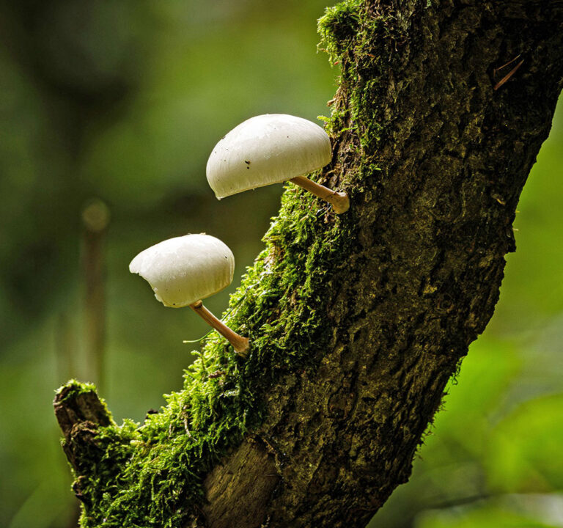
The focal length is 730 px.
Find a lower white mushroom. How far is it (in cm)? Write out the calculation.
Location: (190, 276)
Opposite edges: (155, 245), (248, 340)
Span in pixels = √((248 - 155)² + (340 - 245)²) = 133 px
Real span ≈ 4.7 cm
Distance from the camera = focal length · real span / span in pixels = 730 · 4.7 / 133 = 25.8 cm
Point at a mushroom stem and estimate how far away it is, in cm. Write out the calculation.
Location: (221, 328)
Opposite edges: (193, 303), (247, 350)
Span in pixels = √((247 - 193)² + (350 - 303)²) = 72 px
Real span ≈ 2.7 cm
Distance from the camera = focal length · real span / span in pixels = 730 · 2.7 / 72 = 27.4 cm
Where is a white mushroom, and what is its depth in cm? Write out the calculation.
Location: (272, 158)
Opposite edges: (210, 156), (330, 158)
Span in pixels = √((330 - 210)² + (158 - 156)²) = 120 px
Real span ≈ 4.1 cm
Distance from the camera = focal length · real span / span in pixels = 730 · 4.1 / 120 = 24.9 cm
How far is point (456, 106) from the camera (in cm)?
24.5
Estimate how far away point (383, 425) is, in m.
0.261
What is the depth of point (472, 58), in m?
0.243
